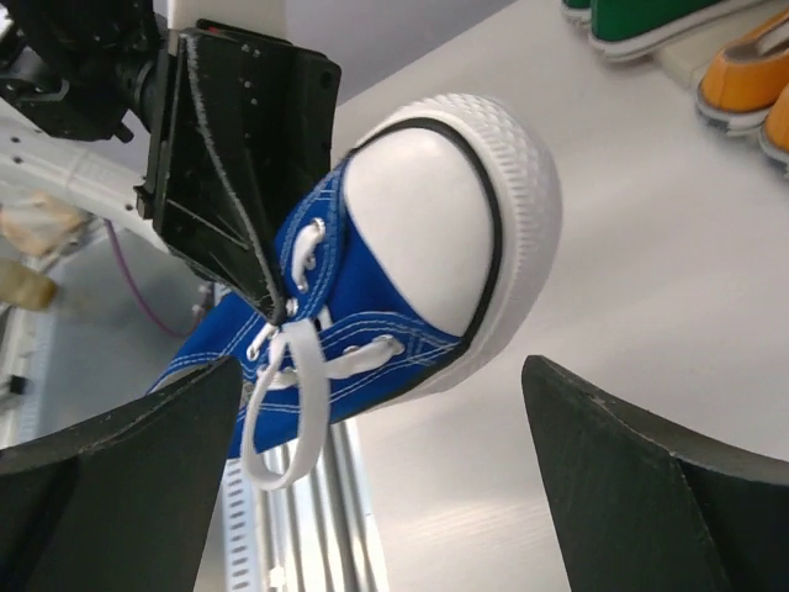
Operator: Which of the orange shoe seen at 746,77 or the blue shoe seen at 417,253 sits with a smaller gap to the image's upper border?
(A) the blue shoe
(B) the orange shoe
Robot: (B)
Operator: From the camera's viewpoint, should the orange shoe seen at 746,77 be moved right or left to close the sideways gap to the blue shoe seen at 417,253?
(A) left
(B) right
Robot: (A)
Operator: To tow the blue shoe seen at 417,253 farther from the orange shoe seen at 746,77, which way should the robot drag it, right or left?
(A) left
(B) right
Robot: (A)
